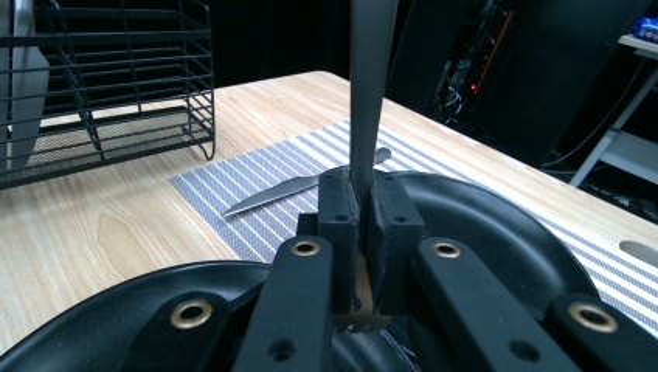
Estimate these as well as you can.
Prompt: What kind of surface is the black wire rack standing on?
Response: A light wooden table

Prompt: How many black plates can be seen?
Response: There are two black plates.

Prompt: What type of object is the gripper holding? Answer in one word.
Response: Utensil

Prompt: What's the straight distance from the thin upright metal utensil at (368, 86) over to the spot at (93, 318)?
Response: 0.19 m

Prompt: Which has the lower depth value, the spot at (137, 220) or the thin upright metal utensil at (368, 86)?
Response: the thin upright metal utensil at (368, 86)

